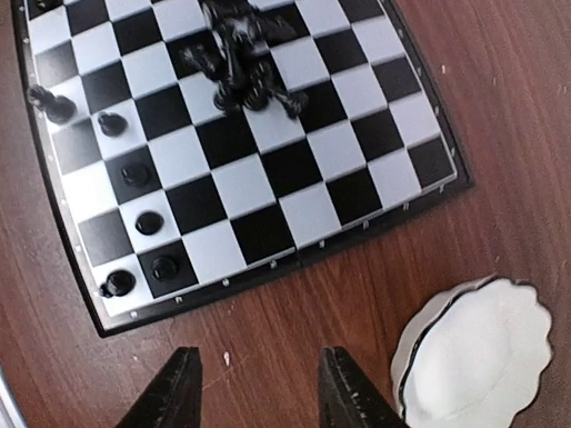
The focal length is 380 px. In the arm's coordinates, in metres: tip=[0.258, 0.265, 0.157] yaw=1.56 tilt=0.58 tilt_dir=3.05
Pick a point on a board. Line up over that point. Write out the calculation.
Board: pixel (263, 192)
Where the gripper would land: (246, 288)
Gap right in the picture ≈ 0.010 m
Gap up in the picture ≈ 0.059 m
Picture right, in the arm's axes = (cos(yaw), sin(yaw)) = (cos(1.56), sin(1.56)) = (0.011, 1.000)
Picture up, in the arm's axes = (-sin(yaw), cos(yaw)) = (-1.000, 0.011)
Move = gap right × picture right + gap up × picture up = 0.010 × (0.011, 1.000) + 0.059 × (-1.000, 0.011) = (-0.059, 0.011) m
Target = tip + move = (0.258, 0.265) + (-0.059, 0.011) = (0.199, 0.276) m
Distance to move = √((-0.059)² + 0.011²) = 0.060 m
Already lined up (within 0.02 m)? 0.060 ≥ 0.02, so no
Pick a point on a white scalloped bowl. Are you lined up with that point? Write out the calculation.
White scalloped bowl: pixel (473, 354)
Where the gripper would land: (246, 288)
Gap right in the picture ≈ 0.178 m
Gap up in the picture ≈ -0.072 m
Picture right, in the arm's axes = (cos(yaw), sin(yaw)) = (cos(1.56), sin(1.56)) = (0.011, 1.000)
Picture up, in the arm's axes = (-sin(yaw), cos(yaw)) = (-1.000, 0.011)
Move = gap right × picture right + gap up × picture up = 0.178 × (0.011, 1.000) + (-0.072) × (-1.000, 0.011) = (0.074, 0.177) m
Target = tip + move = (0.258, 0.265) + (0.074, 0.177) = (0.332, 0.442) m
Distance to move = √(0.074² + 0.177²) = 0.192 m
Lined up (within 0.02 m)? 0.192 ≥ 0.02, so no
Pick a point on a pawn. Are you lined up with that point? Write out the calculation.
Pawn: pixel (59, 107)
Where the gripper would land: (246, 288)
Gap right in the picture ≈ -0.121 m
Gap up in the picture ≈ 0.113 m
Picture right, in the arm's axes = (cos(yaw), sin(yaw)) = (cos(1.56), sin(1.56)) = (0.011, 1.000)
Picture up, in the arm's axes = (-sin(yaw), cos(yaw)) = (-1.000, 0.011)
Move = gap right × picture right + gap up × picture up = -0.121 × (0.011, 1.000) + 0.113 × (-1.000, 0.011) = (-0.114, -0.120) m
Target = tip + move = (0.258, 0.265) + (-0.114, -0.120) = (0.144, 0.145) m
Distance to move = √((-0.114)² + (-0.120)²) = 0.166 m
Lined up (within 0.02 m)? 0.166 ≥ 0.02, so no
